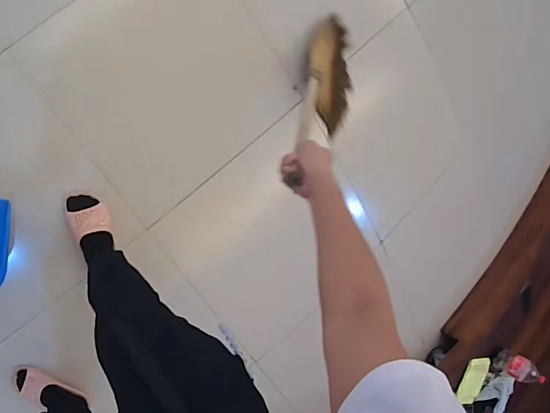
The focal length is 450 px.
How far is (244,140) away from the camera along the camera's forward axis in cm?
122.5

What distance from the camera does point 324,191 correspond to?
22.06 inches

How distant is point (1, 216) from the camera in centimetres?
90.2

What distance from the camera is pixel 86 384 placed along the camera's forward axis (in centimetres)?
109.4

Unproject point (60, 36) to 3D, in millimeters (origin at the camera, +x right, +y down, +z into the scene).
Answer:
(-528, -436, 973)

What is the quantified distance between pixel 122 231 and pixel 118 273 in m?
0.26

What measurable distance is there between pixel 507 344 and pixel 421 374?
77.15 inches

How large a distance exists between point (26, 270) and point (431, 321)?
1585 mm

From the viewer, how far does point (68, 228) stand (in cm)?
104.2

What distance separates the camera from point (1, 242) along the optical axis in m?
0.90

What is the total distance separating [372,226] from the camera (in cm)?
156.9

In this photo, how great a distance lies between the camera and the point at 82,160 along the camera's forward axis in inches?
41.28

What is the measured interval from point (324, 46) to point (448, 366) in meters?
1.44

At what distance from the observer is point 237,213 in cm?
127.5

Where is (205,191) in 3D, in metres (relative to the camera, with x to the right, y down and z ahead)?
(-0.192, -0.040, 1.224)

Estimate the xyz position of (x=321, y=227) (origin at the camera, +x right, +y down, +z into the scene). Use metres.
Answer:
(0.056, 0.025, 0.536)
